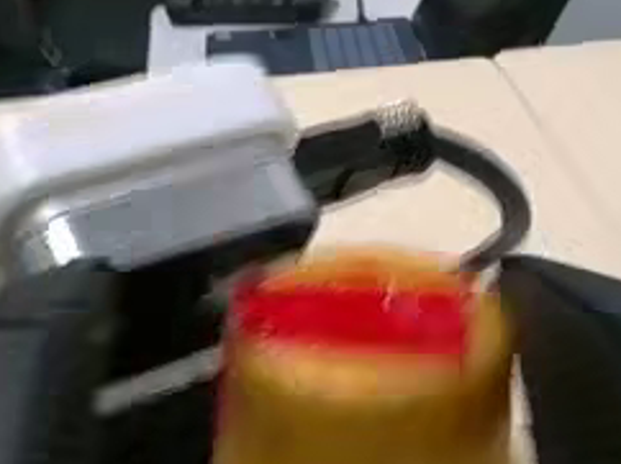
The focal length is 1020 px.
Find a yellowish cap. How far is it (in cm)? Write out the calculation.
Position in the image: (363, 457)
Edge pixels: (221, 410), (509, 410)
Span in the image = 509 - 221 = 288 px
Real span ≈ 2.9 cm
Depth = focal length · real span / span in the image = 1020 · 2.9 / 288 = 10.3 cm
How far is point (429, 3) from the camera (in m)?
1.038
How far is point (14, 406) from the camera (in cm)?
7.3
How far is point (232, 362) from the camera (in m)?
0.105
